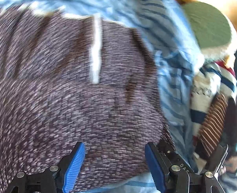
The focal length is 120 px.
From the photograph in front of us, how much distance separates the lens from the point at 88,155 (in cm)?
16.5

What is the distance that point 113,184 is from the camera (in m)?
0.199

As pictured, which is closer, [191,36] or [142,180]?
[142,180]

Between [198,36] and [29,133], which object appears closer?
[29,133]

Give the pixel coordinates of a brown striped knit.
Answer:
(212, 123)

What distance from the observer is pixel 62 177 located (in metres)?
0.061

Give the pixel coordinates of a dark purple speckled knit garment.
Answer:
(61, 95)

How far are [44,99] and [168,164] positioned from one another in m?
0.179

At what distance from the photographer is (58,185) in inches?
2.12

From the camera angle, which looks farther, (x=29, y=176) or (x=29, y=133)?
(x=29, y=133)

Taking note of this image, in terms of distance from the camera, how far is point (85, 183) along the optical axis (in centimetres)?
14.8

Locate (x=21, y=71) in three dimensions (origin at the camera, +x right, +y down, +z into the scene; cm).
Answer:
(-17.9, -5.3, 17.1)

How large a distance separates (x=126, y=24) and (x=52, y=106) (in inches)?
13.29

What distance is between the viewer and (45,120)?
15.1cm

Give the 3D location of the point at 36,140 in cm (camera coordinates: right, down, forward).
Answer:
(-11.7, 5.9, 13.4)

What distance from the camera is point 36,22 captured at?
195mm

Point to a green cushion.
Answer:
[208,25]

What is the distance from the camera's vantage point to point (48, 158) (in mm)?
133

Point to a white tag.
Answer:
[96, 50]

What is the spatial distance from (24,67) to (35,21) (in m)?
0.126

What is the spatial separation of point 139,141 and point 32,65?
9.87 inches
